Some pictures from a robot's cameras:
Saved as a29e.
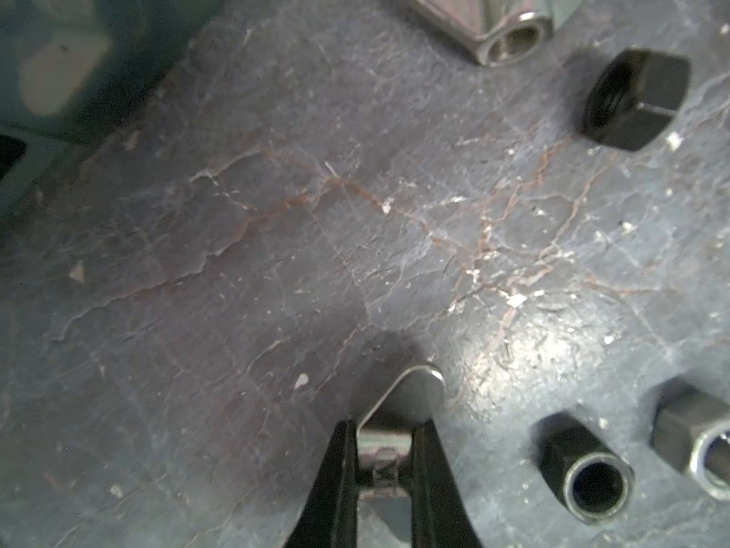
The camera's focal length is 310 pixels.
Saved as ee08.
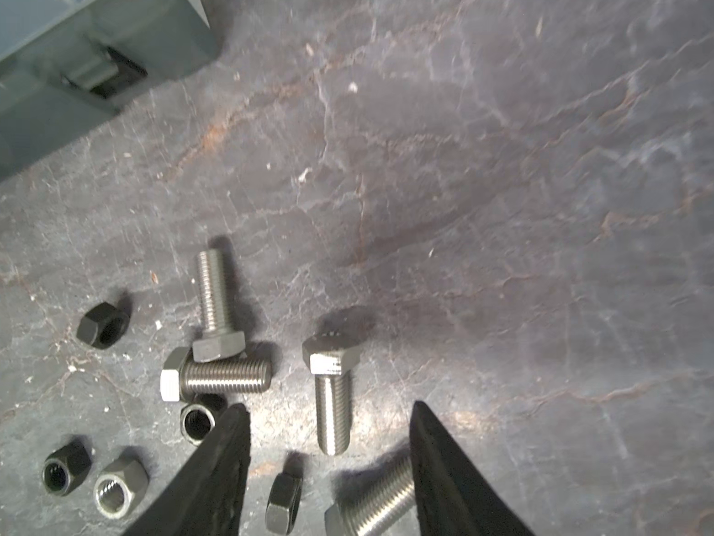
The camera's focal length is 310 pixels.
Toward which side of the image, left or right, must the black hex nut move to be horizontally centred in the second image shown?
right
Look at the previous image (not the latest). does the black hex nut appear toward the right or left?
right
